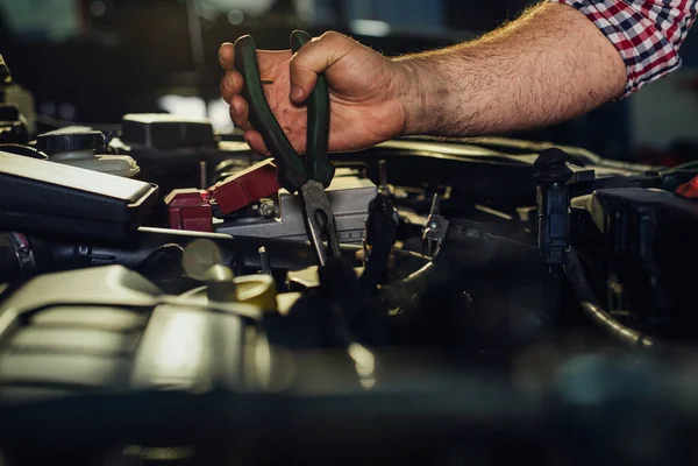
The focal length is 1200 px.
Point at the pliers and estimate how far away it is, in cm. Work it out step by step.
Location: (284, 149)
Edge pixels: (251, 37), (335, 256)
Size in pixels = √((335 - 251)² + (256 - 37)²) = 235 px
Actual size ≈ 20.2 cm
Distance = focal length × actual size / size in pixels = 1200 × 20.2 / 235 = 103.1 cm
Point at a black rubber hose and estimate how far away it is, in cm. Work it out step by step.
Location: (599, 310)
Edge pixels: (564, 255), (640, 348)
Size in pixels = √((640 - 564)² + (348 - 255)²) = 120 px
Actual size ≈ 9.3 cm
Distance = focal length × actual size / size in pixels = 1200 × 9.3 / 120 = 93.0 cm
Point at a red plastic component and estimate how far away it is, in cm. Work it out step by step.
Location: (246, 186)
Edge pixels: (215, 200), (277, 173)
Size in pixels = √((277 - 215)² + (200 - 173)²) = 68 px
Actual size ≈ 6.3 cm
Distance = focal length × actual size / size in pixels = 1200 × 6.3 / 68 = 111.2 cm
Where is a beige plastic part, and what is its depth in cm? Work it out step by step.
Location: (99, 162)
Edge pixels: (51, 155), (140, 169)
Size in pixels = √((140 - 51)² + (169 - 155)²) = 90 px
Actual size ≈ 8.3 cm
Distance = focal length × actual size / size in pixels = 1200 × 8.3 / 90 = 110.7 cm
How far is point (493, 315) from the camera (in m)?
0.984
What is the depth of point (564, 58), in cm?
129.0
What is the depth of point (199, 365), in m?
0.743
